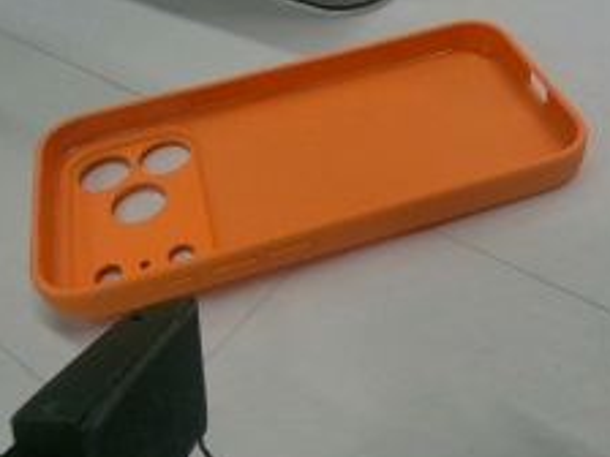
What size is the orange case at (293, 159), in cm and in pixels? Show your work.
Actual size ≈ 15.6 cm
Endpoints: (35, 232), (554, 87)
Apparent size = sqrt((554 - 35)^2 + (232 - 87)^2) = 539 px
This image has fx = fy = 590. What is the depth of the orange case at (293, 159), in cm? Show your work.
Depth = focal length * actual size / apparent size = 590 * 15.6 / 539 = 17.1 cm
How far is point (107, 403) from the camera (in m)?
0.066
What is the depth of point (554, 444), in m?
0.126
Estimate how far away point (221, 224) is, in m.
0.167
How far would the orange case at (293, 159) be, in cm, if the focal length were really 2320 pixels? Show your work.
Depth = focal length * actual size / apparent size = 2320 * 15.6 / 539 = 67.1 cm
